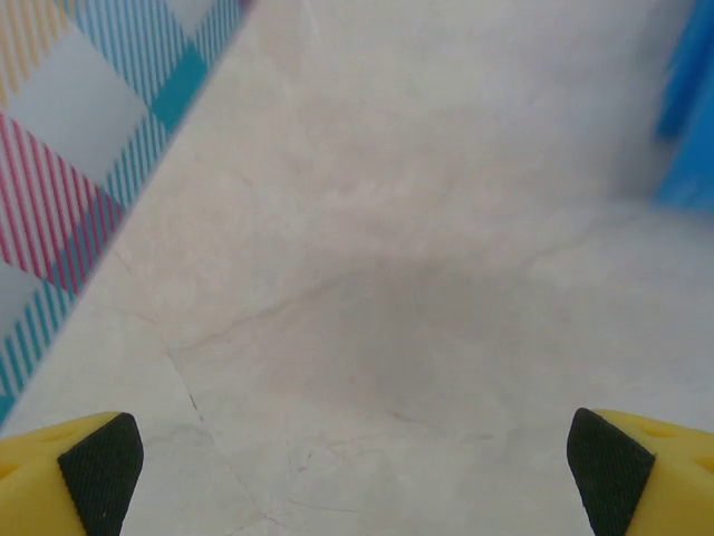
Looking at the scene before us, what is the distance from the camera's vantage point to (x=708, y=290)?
197mm

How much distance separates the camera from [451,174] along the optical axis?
0.26m

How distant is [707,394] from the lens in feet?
0.59

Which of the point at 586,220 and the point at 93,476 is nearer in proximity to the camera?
the point at 93,476

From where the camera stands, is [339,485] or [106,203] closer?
[339,485]

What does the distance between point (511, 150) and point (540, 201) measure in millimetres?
39

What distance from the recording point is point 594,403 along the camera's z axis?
0.19 metres

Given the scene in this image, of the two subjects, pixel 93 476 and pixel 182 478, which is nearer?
pixel 93 476

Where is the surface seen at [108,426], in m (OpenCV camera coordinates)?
(-0.045, 0.029, 0.082)

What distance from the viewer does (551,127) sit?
0.26m

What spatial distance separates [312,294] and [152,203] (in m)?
0.15

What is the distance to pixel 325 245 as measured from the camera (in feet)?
0.86

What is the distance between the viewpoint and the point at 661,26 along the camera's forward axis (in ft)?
0.88

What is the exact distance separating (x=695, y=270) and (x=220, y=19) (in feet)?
1.55

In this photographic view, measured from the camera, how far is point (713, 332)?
190 millimetres

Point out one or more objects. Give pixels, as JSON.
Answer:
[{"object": "blue bin", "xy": [686, 134]}]

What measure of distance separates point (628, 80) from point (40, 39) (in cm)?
38.7

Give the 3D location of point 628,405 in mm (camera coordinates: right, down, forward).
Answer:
(120, 59, 187)
